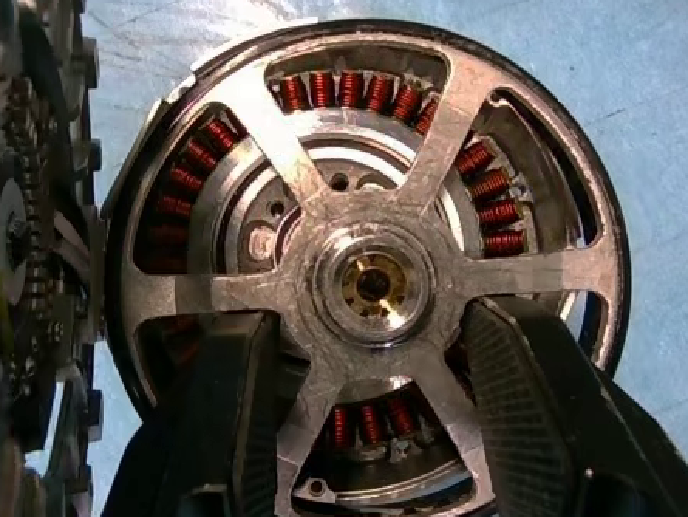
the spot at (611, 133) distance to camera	14.7 cm
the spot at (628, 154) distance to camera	14.7 cm
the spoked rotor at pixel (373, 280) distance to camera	9.1 cm
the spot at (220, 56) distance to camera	9.6 cm
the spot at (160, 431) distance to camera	6.6 cm
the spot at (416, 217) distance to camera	9.2 cm
